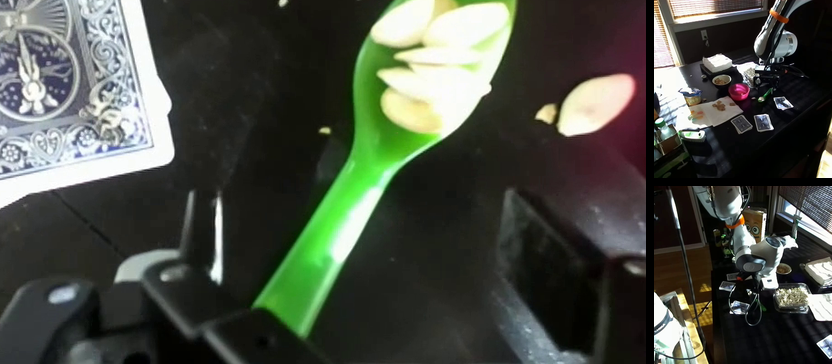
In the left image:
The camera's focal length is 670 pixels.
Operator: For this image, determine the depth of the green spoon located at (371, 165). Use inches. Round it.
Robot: 7 inches
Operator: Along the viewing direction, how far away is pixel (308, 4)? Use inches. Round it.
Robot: 7 inches
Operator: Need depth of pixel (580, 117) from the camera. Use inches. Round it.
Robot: 7 inches
